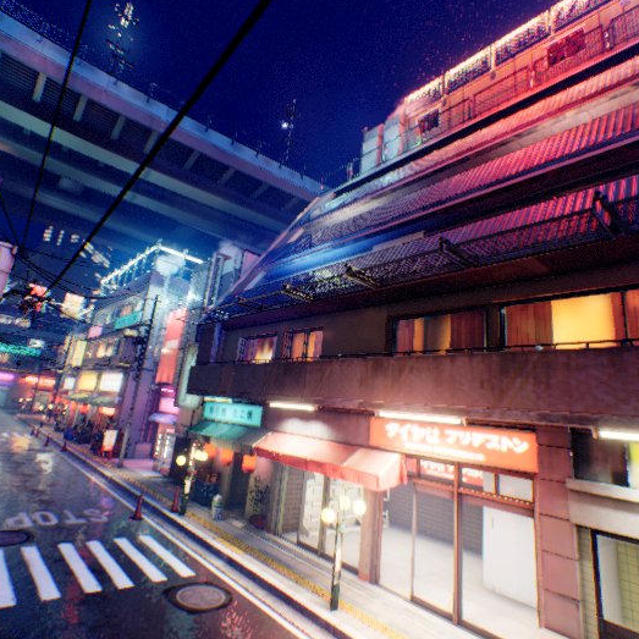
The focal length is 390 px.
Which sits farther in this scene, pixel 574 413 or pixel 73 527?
pixel 73 527

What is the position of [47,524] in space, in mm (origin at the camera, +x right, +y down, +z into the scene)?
(-8285, 6208, 11590)

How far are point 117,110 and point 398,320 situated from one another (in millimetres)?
29323

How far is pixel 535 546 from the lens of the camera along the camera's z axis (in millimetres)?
7650

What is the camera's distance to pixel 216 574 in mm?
9835

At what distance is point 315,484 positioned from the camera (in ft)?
46.8

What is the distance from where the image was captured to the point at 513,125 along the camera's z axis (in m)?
13.6

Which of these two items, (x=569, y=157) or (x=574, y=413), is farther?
(x=569, y=157)

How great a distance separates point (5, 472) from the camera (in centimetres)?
1748

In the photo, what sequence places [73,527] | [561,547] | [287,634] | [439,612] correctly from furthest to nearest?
[73,527] > [439,612] > [287,634] > [561,547]

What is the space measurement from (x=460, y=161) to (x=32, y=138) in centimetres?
3613

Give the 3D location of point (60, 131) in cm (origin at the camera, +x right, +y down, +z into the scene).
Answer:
(-2034, -1476, 2897)

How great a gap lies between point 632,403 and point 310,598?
291 inches

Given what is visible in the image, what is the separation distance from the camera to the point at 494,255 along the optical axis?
829 centimetres

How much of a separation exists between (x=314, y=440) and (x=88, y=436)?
2560cm

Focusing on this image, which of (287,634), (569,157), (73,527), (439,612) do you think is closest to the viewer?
(287,634)

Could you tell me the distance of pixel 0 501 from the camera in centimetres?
1317

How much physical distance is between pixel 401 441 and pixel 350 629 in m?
3.89

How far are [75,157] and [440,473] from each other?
3885 cm

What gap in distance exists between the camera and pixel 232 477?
52.8ft

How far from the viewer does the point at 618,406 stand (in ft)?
20.3

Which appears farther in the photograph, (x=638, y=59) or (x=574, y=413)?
(x=638, y=59)

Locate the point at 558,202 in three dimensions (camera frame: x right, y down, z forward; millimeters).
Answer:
(5003, -2482, 8457)
